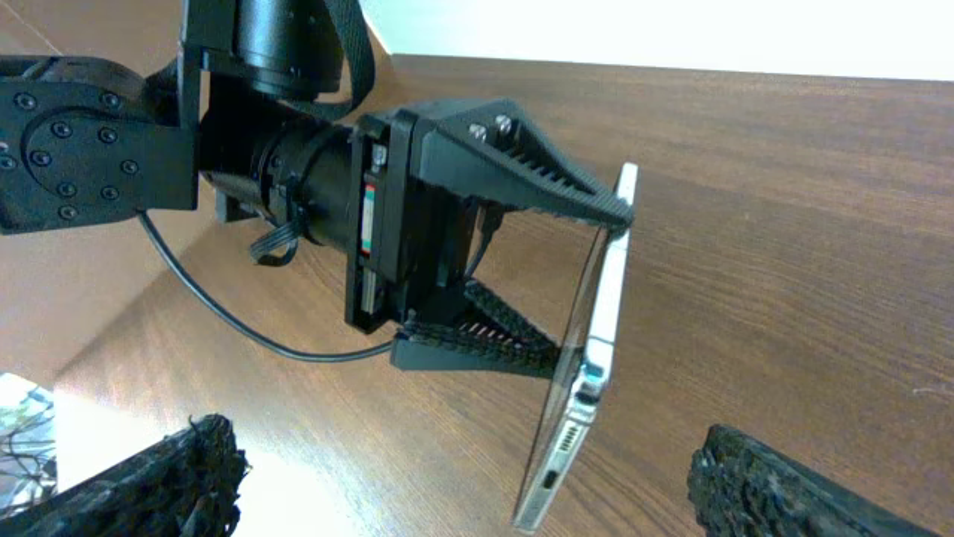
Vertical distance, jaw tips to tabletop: 24 centimetres
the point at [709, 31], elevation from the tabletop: 4 centimetres
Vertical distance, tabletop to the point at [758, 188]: 0 centimetres
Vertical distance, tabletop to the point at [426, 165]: 24 centimetres
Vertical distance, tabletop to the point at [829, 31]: 4 centimetres
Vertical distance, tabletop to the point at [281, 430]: 0 centimetres
